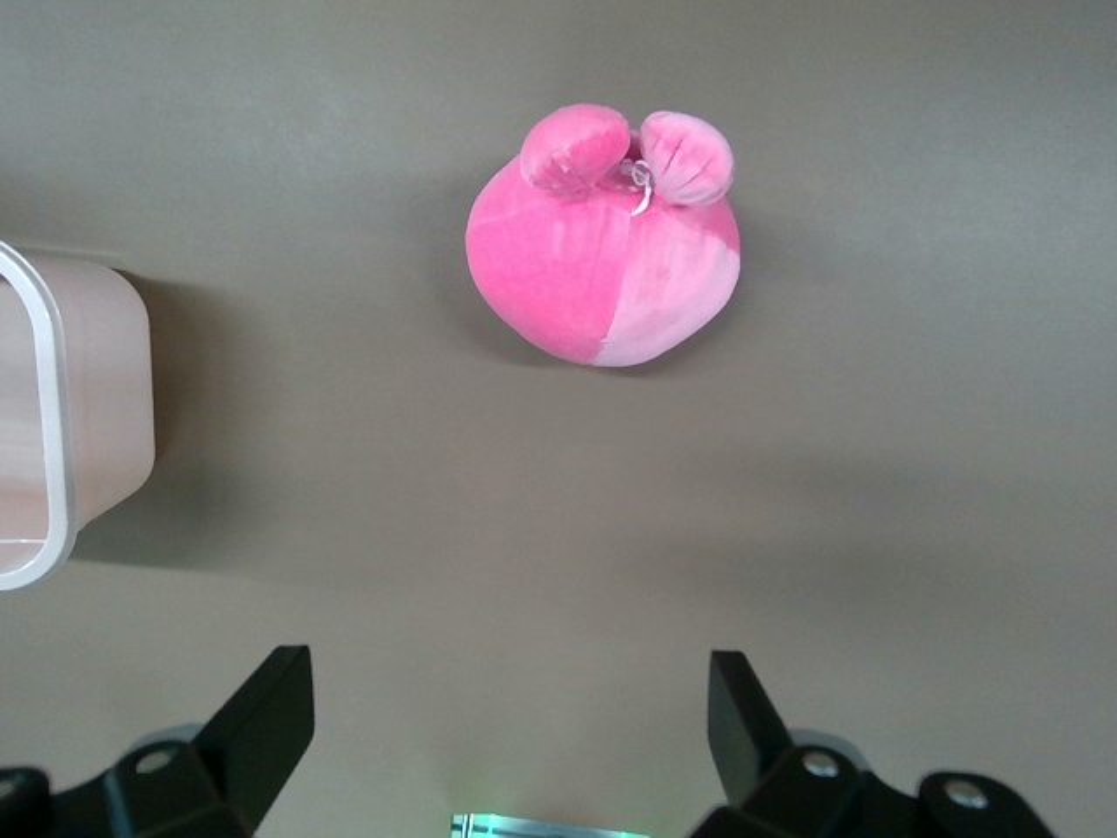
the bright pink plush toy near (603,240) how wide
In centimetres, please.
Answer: around 17.4 centimetres
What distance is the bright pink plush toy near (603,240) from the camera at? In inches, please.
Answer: around 15.5 inches
